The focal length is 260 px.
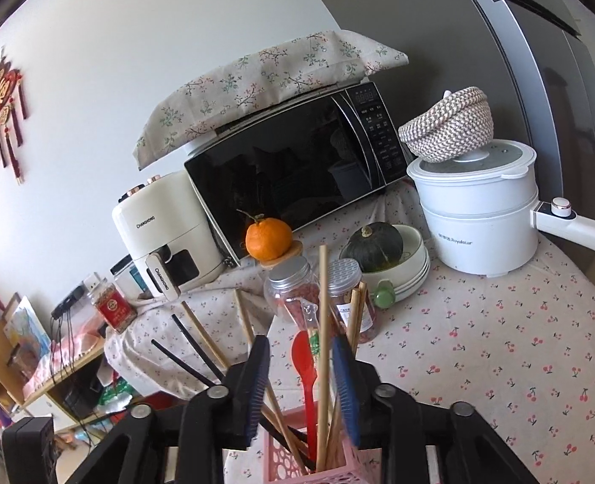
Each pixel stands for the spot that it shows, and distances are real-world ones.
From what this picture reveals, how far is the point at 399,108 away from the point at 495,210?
0.563 meters

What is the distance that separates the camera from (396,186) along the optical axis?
2.084ft

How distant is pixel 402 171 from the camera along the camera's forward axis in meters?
0.564

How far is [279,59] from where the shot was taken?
431mm

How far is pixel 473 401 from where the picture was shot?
200mm

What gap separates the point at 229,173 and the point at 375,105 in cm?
34.7

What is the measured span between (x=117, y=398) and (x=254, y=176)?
2.652 feet

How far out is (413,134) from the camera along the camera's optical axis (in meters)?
0.356

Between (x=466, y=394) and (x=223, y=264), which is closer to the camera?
(x=466, y=394)

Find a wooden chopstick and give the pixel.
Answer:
(323, 338)

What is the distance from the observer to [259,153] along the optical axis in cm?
50.0

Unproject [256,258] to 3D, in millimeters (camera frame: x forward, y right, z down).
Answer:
(451, -71, 27)

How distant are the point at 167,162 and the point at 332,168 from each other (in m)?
0.548

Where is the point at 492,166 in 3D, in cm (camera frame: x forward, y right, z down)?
(28.4, 27.2, -11.7)

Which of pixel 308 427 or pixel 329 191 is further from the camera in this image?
pixel 329 191

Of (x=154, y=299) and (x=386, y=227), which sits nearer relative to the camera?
(x=386, y=227)

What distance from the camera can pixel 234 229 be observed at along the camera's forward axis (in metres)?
0.531

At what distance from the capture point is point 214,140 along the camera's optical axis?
0.473m
